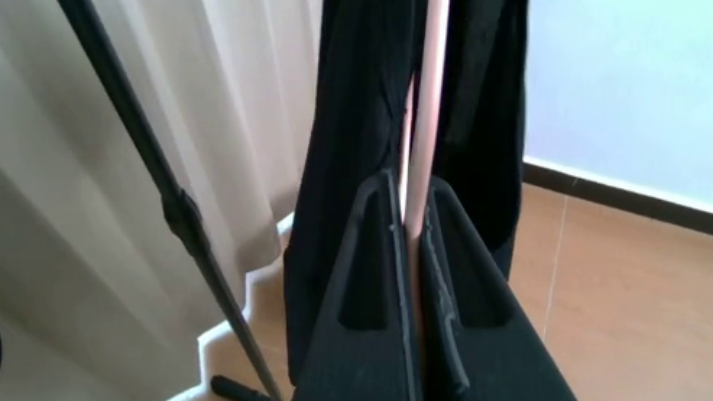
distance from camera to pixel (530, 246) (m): 1.47
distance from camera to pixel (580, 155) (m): 1.44
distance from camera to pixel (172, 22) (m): 0.77
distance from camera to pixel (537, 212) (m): 1.55
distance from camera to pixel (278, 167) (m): 1.31
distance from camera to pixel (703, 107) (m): 1.17
